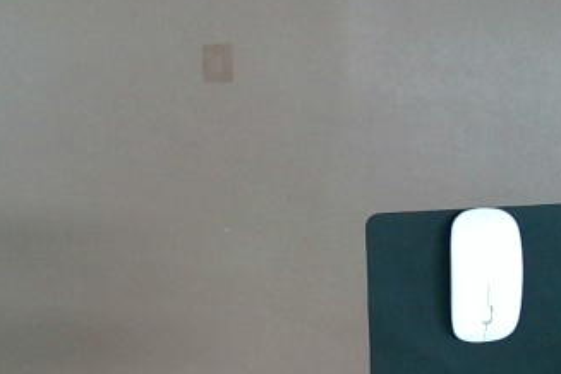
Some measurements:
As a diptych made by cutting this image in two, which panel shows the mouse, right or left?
right

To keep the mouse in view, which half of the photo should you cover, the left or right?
left

